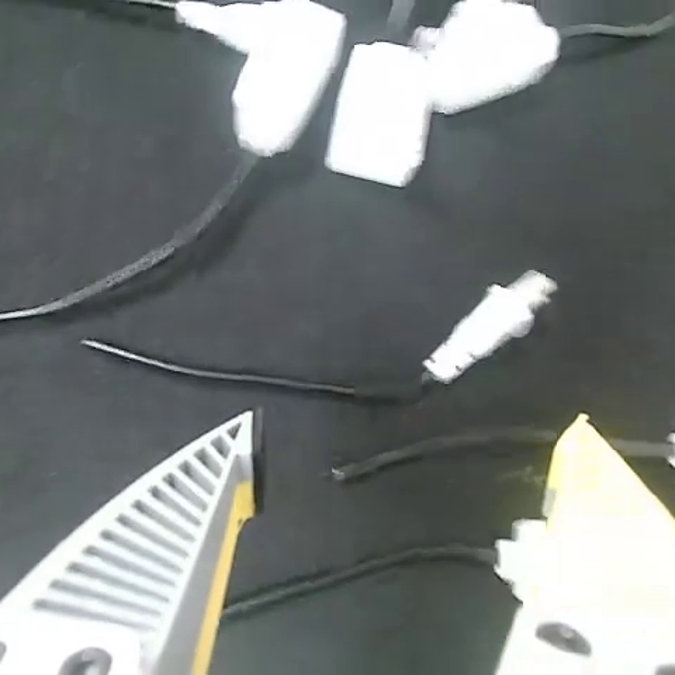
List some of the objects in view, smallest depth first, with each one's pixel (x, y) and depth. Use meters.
- white connector with cable: [505, 314]; 0.233 m
- white connector with cable: [293, 48]; 0.235 m
- white plastic block: [380, 125]; 0.241 m
- white plastic block: [484, 51]; 0.252 m

